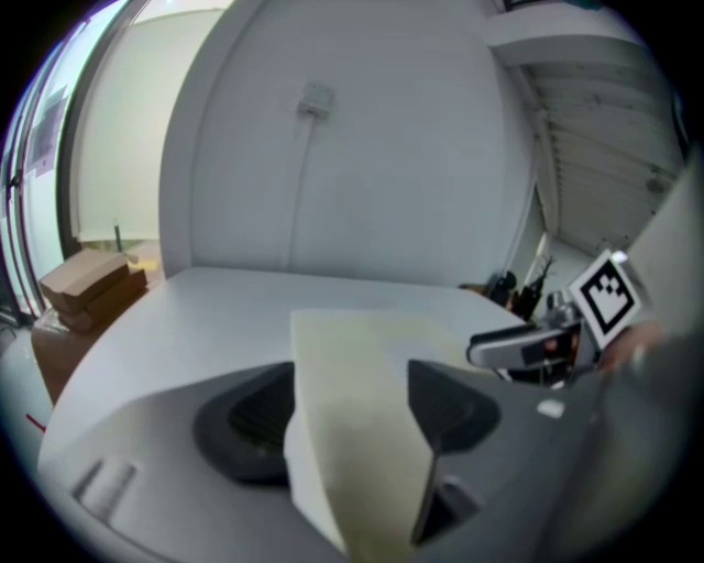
Q1. Check: the spot at pixel (239, 264) nearer than 0.25 meters to camera?
A1. Nope.

Q2. Check: the spot at pixel (400, 267) nearer than 0.5 meters to camera?
A2. Nope.

Q3. Check: the spot at pixel (272, 210) nearer than 0.2 meters to camera?
A3. Nope.

Q4. Check: the spot at pixel (414, 220) nearer than 0.2 meters to camera?
A4. Nope.

